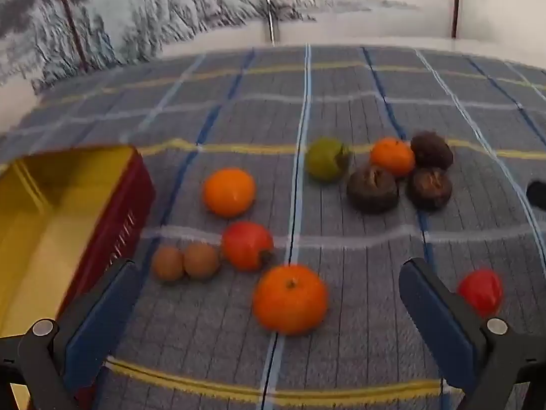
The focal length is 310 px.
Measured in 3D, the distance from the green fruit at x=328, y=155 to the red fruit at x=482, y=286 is 18 centimeters.
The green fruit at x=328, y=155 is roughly 4 centimeters across.
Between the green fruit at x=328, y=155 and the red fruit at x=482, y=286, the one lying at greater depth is the green fruit.
